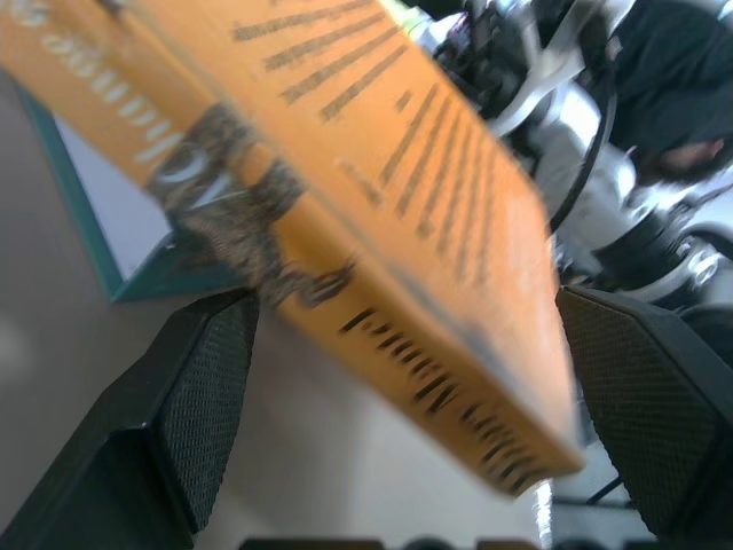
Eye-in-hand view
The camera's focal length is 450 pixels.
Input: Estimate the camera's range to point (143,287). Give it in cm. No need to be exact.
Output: I'd say 12 cm.
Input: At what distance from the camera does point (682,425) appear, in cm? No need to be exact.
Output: The depth is 6 cm.
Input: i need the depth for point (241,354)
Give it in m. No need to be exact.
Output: Roughly 0.09 m from the viewpoint.
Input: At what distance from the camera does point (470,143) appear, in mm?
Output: Roughly 175 mm from the viewpoint.
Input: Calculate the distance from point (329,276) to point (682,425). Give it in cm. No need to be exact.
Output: roughly 6 cm
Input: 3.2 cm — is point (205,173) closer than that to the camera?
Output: No
